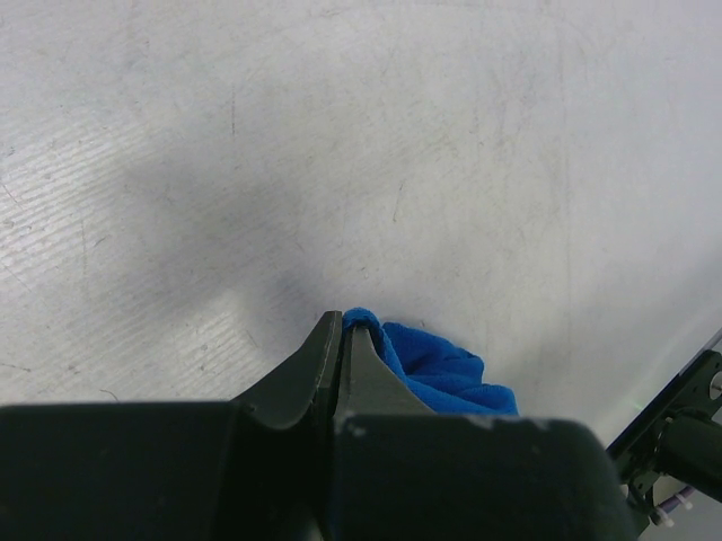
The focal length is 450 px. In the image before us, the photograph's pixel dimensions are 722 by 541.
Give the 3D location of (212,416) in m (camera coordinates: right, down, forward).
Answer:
(-0.011, 0.011, 0.034)

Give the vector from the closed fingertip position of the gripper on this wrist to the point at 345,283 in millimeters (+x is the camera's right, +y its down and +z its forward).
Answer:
(-2, -13, 99)

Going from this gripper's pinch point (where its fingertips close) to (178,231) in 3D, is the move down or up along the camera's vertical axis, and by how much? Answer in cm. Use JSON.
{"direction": "up", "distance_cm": 3.8}

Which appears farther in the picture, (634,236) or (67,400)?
(634,236)

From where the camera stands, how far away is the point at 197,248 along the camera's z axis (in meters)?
0.211

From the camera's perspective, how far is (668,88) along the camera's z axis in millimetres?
345

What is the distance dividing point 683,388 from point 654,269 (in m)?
0.129

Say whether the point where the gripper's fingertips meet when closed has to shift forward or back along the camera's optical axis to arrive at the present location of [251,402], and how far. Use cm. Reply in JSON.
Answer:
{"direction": "back", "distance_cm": 7.3}

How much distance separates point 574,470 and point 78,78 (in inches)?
8.59

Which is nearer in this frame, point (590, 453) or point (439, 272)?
point (590, 453)

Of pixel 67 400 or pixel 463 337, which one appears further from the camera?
pixel 463 337

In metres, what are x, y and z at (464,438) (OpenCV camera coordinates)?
(0.008, 0.012, 0.031)

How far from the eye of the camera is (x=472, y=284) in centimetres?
28.9

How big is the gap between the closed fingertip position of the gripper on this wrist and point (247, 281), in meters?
0.091

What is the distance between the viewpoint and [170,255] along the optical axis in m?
0.206

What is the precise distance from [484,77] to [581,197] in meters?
0.120

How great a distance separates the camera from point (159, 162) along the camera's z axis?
0.647 feet

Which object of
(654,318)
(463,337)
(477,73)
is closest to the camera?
(477,73)

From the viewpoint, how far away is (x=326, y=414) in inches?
2.88

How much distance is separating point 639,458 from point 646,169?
10.22 inches

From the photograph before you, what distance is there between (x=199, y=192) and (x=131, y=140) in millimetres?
35

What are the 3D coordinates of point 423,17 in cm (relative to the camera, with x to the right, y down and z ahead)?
(3.6, -14.2, 24.2)

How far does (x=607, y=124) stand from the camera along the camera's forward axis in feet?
1.051

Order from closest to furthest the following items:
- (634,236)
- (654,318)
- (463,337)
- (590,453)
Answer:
(590,453), (463,337), (634,236), (654,318)

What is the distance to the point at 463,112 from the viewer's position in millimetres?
263

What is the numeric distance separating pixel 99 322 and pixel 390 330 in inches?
5.81

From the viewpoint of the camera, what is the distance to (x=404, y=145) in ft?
0.820
